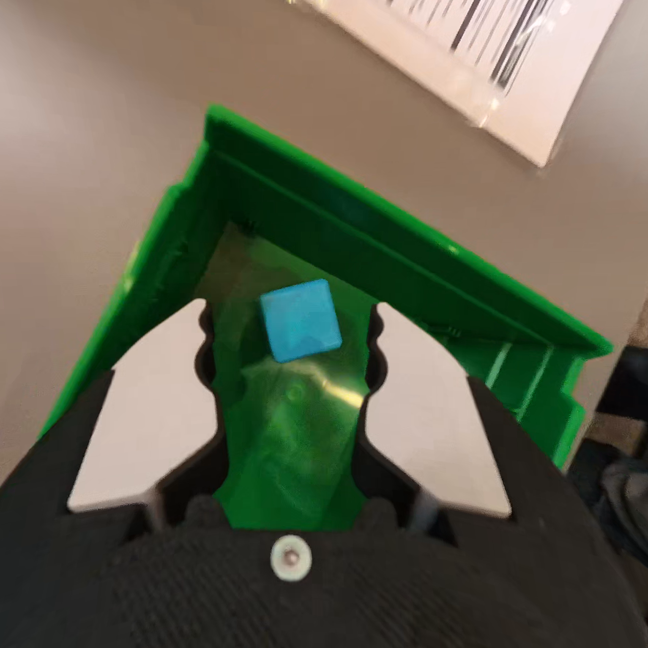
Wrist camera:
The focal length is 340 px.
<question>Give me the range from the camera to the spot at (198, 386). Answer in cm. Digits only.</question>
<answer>8.3</answer>
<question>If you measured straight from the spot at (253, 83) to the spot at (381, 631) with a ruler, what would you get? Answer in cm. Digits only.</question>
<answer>27.4</answer>
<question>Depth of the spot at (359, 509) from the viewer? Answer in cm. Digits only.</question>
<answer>25.4</answer>
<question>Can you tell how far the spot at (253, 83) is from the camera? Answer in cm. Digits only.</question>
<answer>22.3</answer>
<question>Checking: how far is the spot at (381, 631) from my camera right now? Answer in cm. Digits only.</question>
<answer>4.5</answer>
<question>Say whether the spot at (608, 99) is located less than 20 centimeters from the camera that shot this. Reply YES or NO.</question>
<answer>NO</answer>
